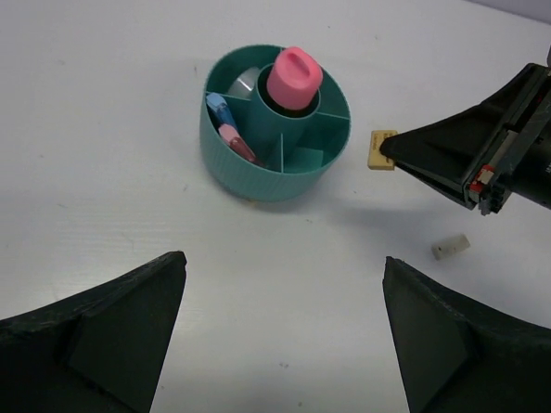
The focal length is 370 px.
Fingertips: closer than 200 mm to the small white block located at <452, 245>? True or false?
false
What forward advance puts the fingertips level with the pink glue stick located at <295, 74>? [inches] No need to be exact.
approx. 8 in
